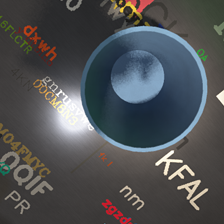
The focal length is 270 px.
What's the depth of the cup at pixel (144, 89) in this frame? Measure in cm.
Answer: ~28.5 cm.
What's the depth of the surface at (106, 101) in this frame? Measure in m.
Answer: ~0.243 m.
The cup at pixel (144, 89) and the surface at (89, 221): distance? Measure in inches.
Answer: ~6.9 in.
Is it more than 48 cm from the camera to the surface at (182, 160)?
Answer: No.
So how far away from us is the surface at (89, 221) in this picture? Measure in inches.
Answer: ~12.9 in.
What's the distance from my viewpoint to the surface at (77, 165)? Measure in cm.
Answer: ~31.3 cm.
